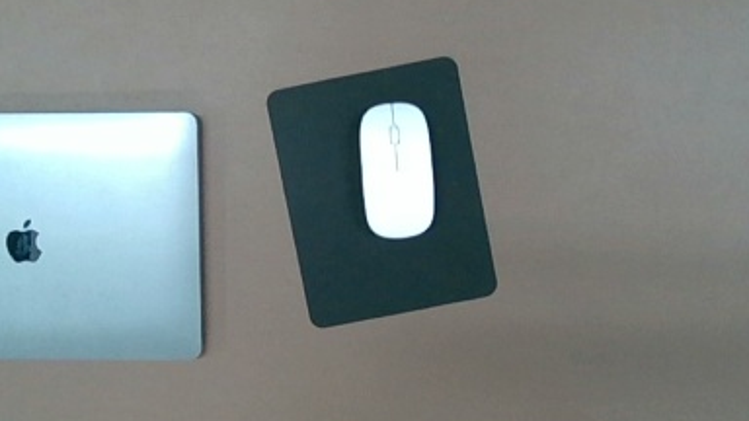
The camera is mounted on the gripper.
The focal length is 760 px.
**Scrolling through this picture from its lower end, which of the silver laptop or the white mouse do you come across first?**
the silver laptop

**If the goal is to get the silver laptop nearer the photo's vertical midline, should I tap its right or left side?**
left

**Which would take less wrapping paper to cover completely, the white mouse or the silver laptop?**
the white mouse

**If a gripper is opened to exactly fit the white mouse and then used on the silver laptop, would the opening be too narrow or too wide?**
too narrow

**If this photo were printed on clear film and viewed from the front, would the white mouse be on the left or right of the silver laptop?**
right

